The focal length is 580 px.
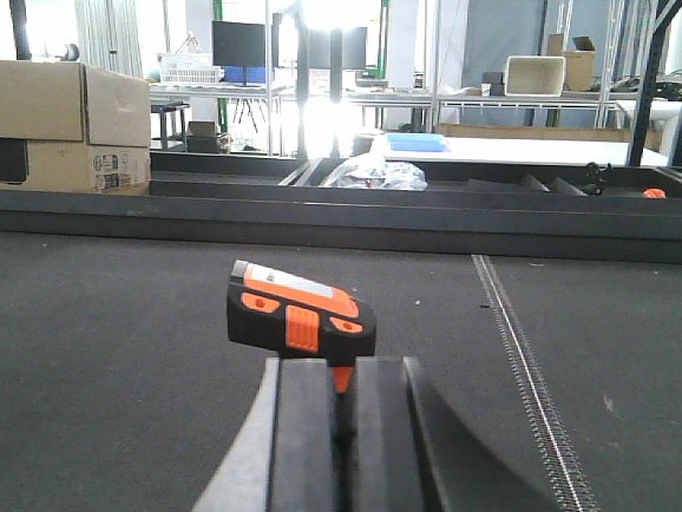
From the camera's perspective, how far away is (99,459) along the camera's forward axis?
48.2 cm

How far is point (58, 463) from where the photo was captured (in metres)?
0.48

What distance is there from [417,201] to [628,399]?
2.266 feet

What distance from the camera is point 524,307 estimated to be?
77.7 cm

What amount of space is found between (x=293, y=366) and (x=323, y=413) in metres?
0.02

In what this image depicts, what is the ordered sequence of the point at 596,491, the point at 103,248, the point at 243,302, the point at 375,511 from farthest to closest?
the point at 103,248 → the point at 596,491 → the point at 243,302 → the point at 375,511

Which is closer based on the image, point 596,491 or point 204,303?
point 596,491

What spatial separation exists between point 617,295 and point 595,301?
0.05 m

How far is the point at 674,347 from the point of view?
0.68 metres

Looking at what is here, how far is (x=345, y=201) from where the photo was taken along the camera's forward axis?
4.015ft

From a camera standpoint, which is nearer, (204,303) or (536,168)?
(204,303)

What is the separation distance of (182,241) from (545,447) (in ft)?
2.36

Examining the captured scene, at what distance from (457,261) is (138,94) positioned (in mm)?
736

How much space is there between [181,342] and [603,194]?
154.2 cm

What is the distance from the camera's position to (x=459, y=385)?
0.60 meters

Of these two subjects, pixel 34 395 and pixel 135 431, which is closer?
pixel 135 431

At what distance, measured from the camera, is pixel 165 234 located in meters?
1.03

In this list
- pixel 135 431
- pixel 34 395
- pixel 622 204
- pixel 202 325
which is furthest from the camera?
pixel 622 204

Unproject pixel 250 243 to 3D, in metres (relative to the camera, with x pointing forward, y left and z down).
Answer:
(1.023, 0.158, -0.022)

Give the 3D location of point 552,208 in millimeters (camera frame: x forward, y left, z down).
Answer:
(1208, -436, -99)

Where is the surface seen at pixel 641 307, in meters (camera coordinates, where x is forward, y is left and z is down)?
(0.780, -0.396, 0.068)

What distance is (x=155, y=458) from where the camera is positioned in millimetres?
484

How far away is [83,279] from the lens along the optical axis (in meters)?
0.86
